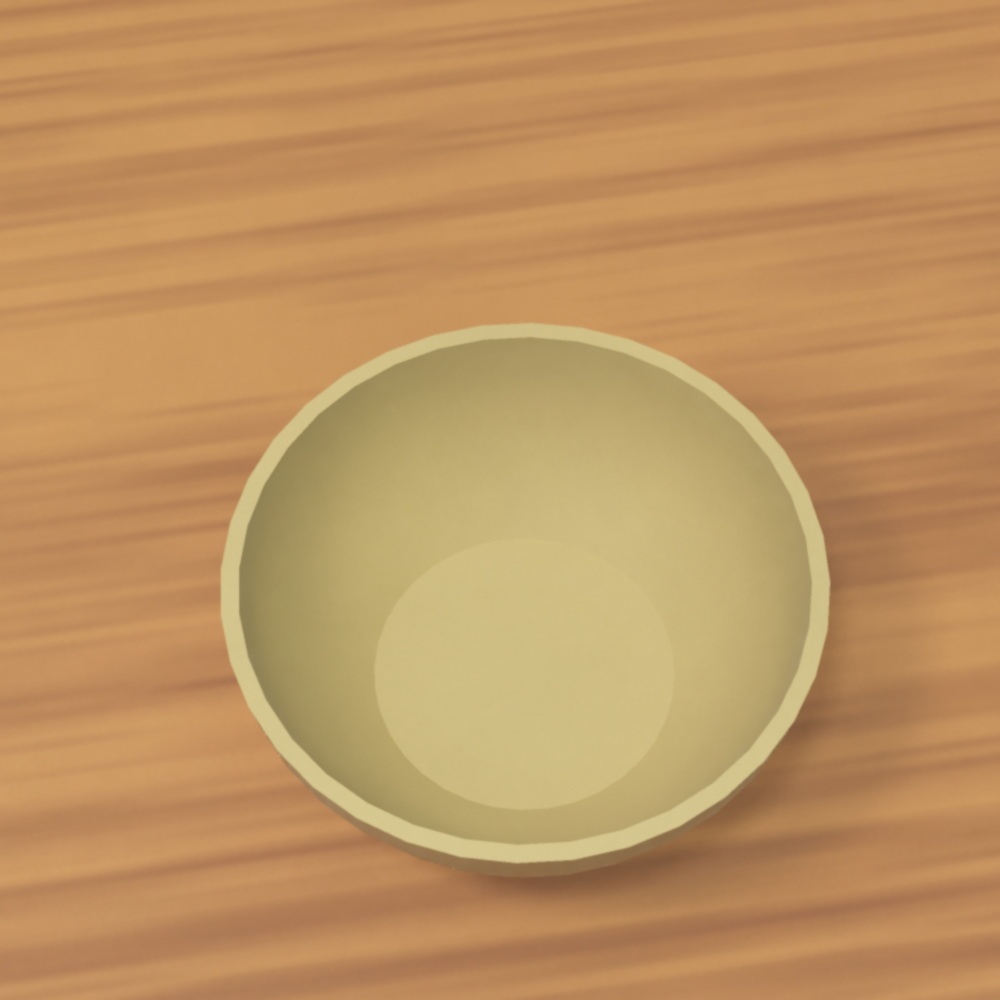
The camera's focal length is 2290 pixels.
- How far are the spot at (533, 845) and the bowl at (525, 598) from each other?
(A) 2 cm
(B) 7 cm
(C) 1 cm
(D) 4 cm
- (B)
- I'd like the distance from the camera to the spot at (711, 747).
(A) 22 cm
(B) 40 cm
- (B)
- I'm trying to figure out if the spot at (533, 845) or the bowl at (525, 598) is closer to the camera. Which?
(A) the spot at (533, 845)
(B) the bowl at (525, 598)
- (A)
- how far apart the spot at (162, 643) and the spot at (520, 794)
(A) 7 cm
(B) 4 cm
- (A)
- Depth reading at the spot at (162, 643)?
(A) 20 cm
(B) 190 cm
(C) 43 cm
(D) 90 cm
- (C)
